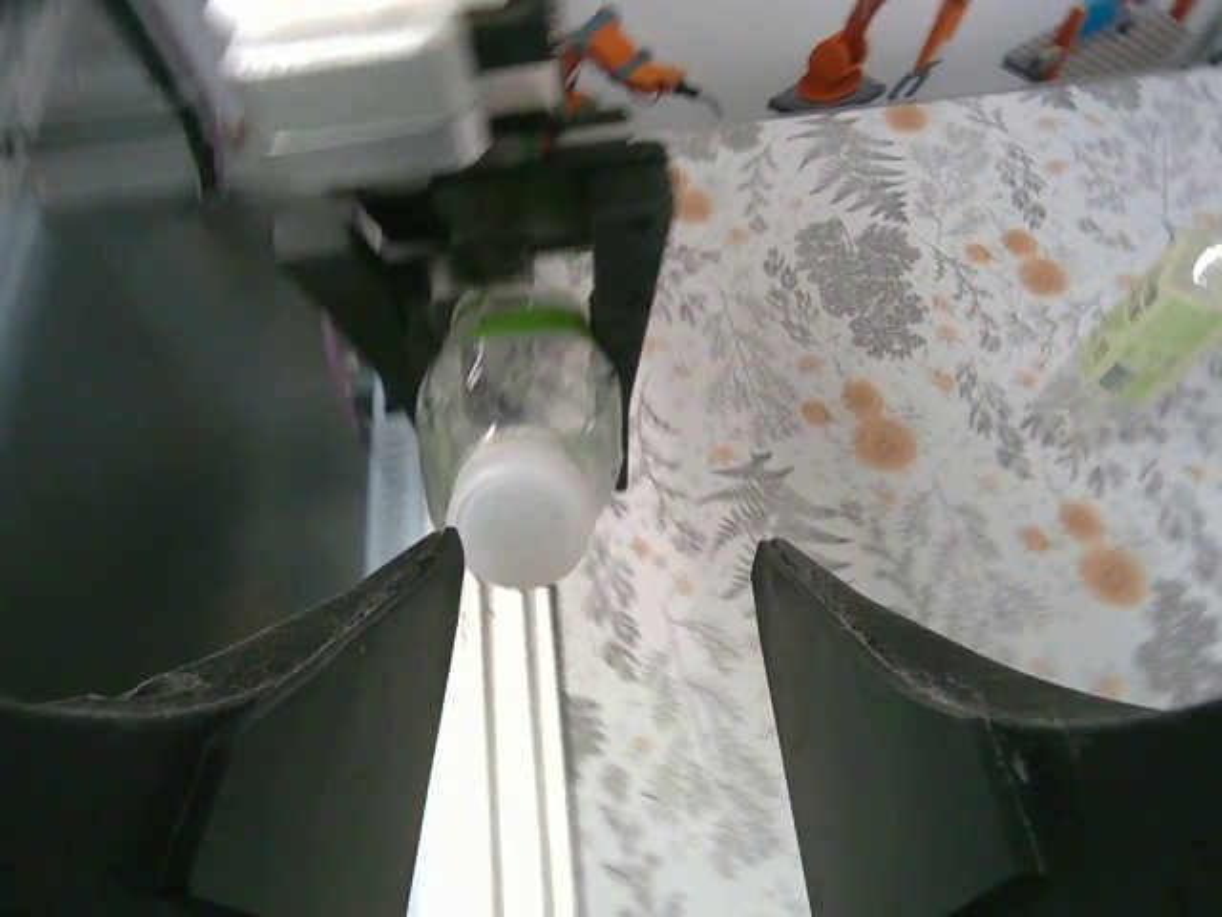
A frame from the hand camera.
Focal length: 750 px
> Is the white cap at <524, 505> too wide for a parallel gripper with a 2cm stroke?
yes
> Tell me the move, in the camera's own directions (left/right, up/down, forward/back), that brings the white cap at <524, 505> to where the bottle at <520, 409> is. (Unit: cm) A rough figure will do. Count left and up and forward as positive.
0, 2, 3
